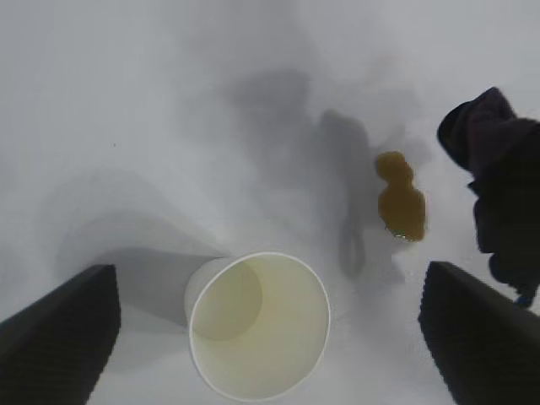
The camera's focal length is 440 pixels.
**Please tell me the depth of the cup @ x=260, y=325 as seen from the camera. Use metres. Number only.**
0.266

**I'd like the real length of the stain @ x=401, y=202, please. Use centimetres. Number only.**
6.2

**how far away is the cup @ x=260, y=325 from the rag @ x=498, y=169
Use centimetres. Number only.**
15.8

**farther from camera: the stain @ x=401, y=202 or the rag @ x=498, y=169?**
stain

